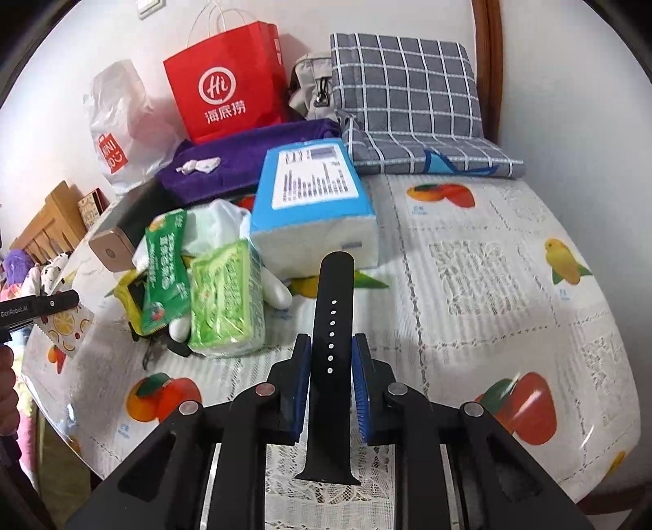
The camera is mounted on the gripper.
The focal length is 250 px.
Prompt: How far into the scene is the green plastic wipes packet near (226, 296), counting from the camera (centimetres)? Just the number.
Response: 15.3

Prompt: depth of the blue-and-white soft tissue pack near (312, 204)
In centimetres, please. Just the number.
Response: 17.2

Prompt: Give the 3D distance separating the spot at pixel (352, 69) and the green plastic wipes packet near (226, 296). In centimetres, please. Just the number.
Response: 40.2

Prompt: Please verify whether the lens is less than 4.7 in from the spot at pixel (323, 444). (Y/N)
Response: Y

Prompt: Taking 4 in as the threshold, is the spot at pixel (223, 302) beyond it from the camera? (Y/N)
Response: Y

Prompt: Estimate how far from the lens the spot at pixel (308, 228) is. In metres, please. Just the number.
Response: 0.166

